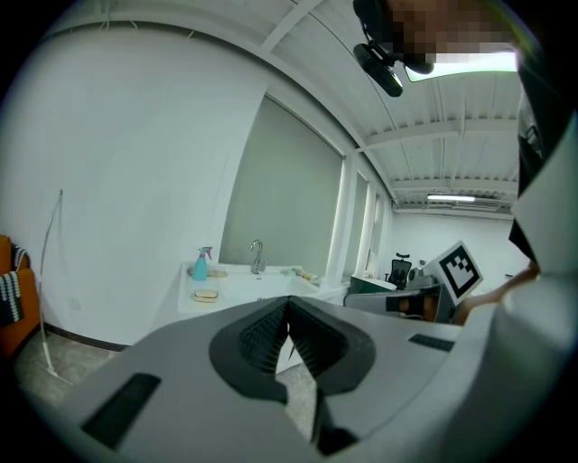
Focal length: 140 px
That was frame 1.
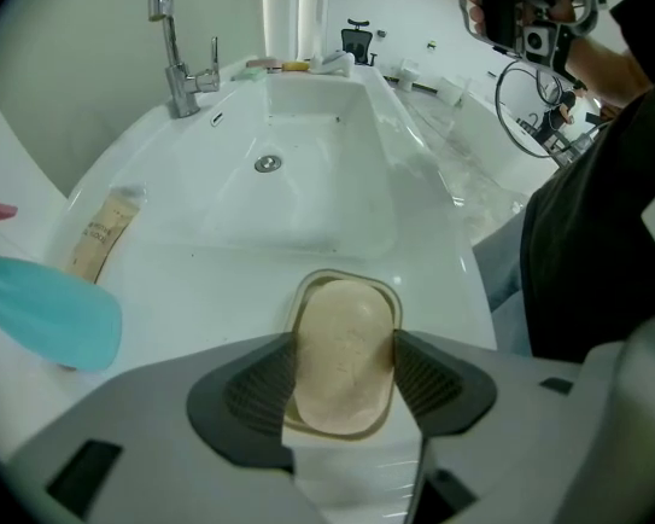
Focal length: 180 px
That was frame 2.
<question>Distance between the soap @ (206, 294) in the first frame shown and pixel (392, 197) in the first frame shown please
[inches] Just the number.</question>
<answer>190.1</answer>
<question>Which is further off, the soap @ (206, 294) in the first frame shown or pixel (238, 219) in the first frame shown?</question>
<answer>pixel (238, 219) in the first frame shown</answer>
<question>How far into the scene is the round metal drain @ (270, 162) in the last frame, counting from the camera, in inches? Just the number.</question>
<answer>15.6</answer>
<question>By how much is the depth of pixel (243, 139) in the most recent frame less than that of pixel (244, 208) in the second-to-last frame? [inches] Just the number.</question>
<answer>29.6</answer>
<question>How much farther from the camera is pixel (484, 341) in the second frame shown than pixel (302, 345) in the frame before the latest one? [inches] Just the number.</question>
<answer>1.5</answer>
